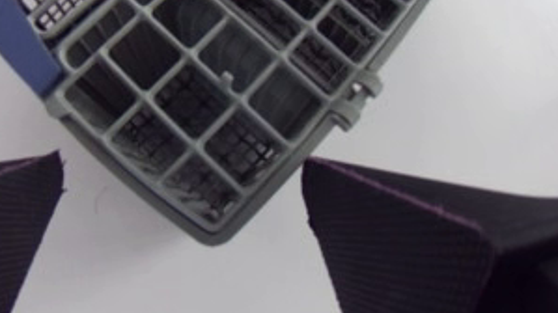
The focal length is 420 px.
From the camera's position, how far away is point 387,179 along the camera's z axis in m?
0.080

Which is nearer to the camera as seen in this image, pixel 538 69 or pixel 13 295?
pixel 13 295

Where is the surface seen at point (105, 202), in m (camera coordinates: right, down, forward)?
(-0.093, 0.028, 0.219)

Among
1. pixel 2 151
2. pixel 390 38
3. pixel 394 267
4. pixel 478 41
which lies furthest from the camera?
pixel 478 41

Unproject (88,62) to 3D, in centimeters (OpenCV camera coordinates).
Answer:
(-5.4, -2.6, 10.9)

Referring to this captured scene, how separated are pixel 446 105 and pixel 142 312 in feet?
0.706

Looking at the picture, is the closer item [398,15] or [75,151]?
[398,15]

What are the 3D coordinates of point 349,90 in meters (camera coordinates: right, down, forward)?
(0.021, -0.019, 0.122)

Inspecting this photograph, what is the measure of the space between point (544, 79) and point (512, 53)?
0.114ft

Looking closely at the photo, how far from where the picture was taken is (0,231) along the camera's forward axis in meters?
0.070

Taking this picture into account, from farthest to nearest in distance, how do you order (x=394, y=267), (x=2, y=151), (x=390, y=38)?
(x=2, y=151)
(x=390, y=38)
(x=394, y=267)

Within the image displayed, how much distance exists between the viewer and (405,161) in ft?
0.806

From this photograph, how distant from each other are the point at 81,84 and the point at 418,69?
20.6 cm

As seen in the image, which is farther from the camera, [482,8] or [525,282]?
[482,8]

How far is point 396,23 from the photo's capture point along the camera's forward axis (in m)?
0.126

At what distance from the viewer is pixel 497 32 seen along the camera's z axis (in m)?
0.268

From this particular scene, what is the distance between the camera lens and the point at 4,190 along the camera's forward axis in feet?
0.234

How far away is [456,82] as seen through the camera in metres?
0.257

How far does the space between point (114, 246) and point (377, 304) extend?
17.8cm

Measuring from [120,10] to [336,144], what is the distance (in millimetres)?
155

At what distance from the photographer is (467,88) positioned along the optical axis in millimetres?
258

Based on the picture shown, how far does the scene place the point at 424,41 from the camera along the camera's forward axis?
0.845ft

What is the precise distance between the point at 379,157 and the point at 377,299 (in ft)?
0.571
